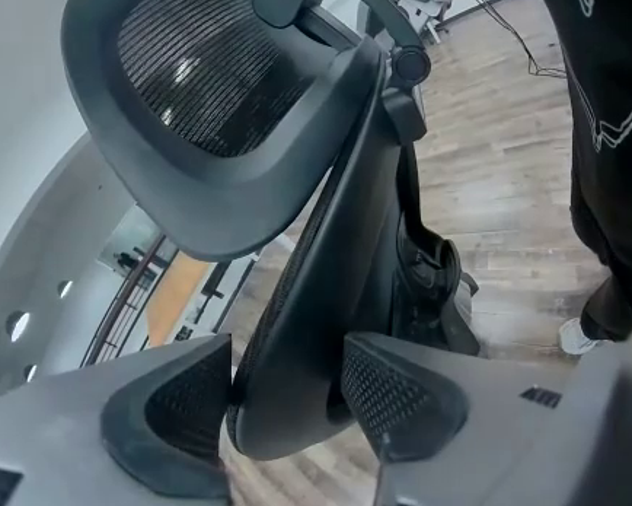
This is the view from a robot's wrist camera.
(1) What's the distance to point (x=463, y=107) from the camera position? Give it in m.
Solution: 1.49
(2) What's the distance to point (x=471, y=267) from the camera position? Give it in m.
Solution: 0.98
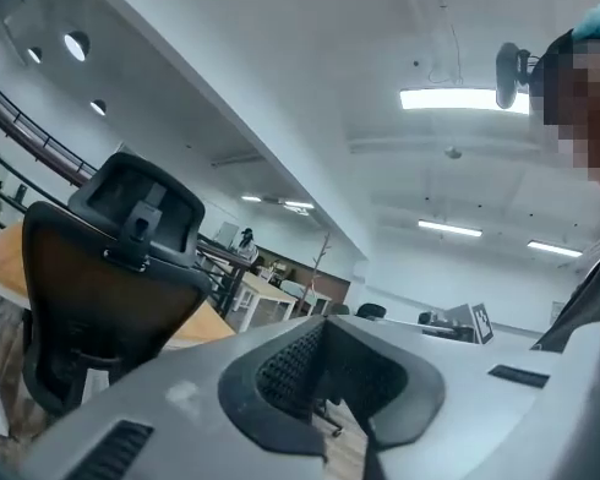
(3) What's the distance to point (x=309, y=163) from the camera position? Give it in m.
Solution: 2.36
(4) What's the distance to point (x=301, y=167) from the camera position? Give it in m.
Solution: 2.26
